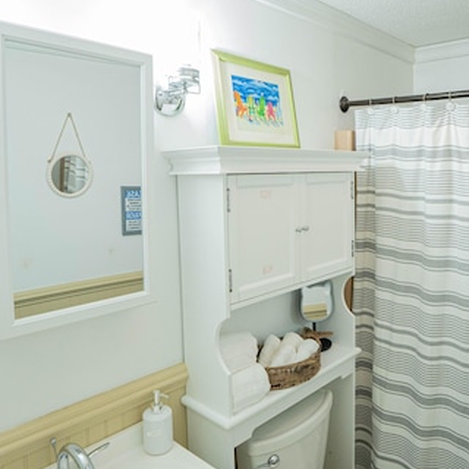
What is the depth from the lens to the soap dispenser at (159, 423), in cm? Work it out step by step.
Opposite edges: (155, 389), (158, 456)
Real span parallel to the image plane ~ 20.3 cm
Span in the image = sqrt((158 - 155)**2 + (456 - 389)**2) = 67 px
Focal length ~ 440 px
Distance from the camera = focal length * real span / span in the image = 440 * 20.3 / 67 = 133.3 cm
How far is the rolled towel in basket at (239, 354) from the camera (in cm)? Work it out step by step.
Opposite edges: (238, 332), (238, 371)
Real span parallel to the image plane ~ 13.7 cm
Span in the image = 371 - 332 = 39 px
Distance from the camera = focal length * real span / span in the image = 440 * 13.7 / 39 = 154.6 cm
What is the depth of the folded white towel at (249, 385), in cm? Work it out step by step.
Opposite edges: (258, 364), (232, 411)
Real span parallel to the image plane ~ 17.5 cm
Span in the image = sqrt((258 - 232)**2 + (411 - 364)**2) = 54 px
Distance from the camera = focal length * real span / span in the image = 440 * 17.5 / 54 = 142.6 cm
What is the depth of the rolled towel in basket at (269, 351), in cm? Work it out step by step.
Opposite edges: (276, 335), (261, 364)
Real span parallel to the image plane ~ 12.4 cm
Span in the image = sqrt((276 - 261)**2 + (364 - 335)**2) = 33 px
Distance from the camera = focal length * real span / span in the image = 440 * 12.4 / 33 = 165.3 cm
